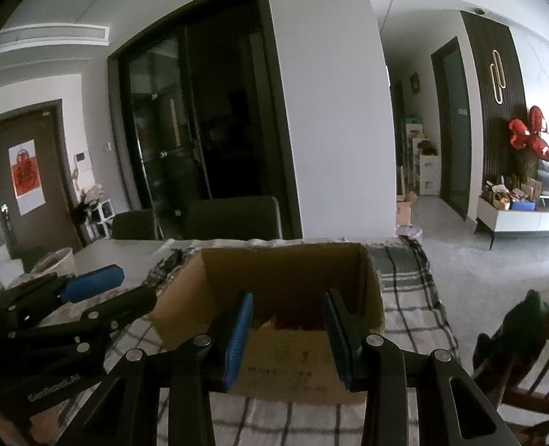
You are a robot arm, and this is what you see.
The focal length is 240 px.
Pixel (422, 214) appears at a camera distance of 92.3 in.
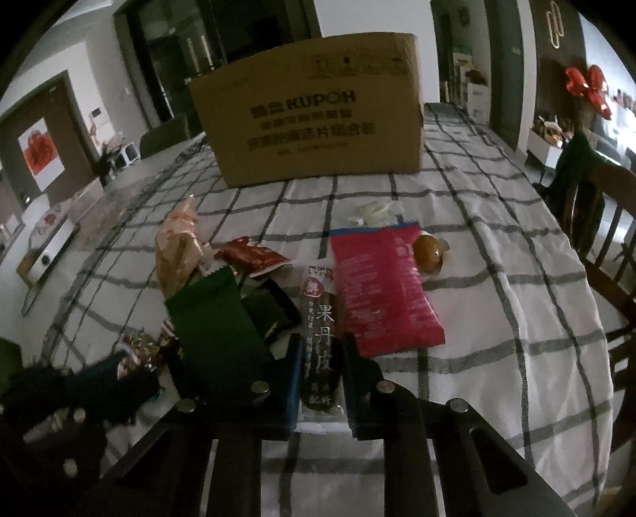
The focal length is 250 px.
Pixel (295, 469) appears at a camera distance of 3.5 in.
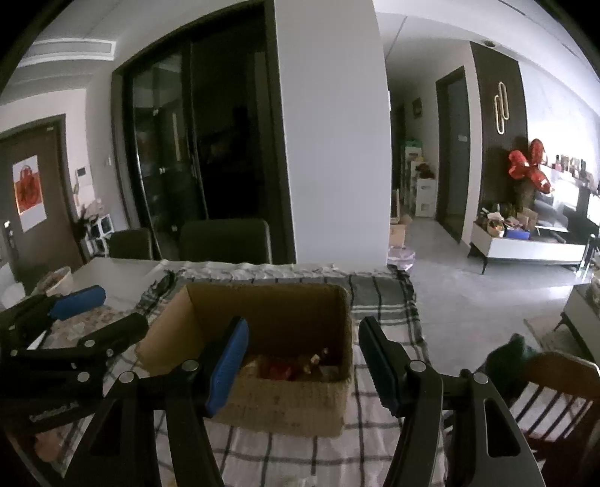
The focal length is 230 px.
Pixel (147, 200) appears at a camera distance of 64.6 in.
